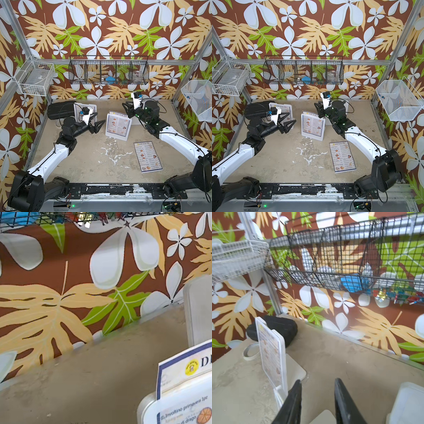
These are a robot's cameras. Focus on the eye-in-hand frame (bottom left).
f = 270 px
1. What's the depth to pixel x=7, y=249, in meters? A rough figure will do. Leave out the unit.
0.51
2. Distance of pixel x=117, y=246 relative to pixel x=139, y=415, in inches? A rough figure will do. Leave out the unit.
18
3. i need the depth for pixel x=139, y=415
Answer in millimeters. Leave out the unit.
209
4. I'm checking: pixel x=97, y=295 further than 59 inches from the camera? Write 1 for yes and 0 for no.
0
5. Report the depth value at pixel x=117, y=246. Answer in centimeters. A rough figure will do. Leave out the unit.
61
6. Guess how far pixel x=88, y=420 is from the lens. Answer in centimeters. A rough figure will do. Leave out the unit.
48
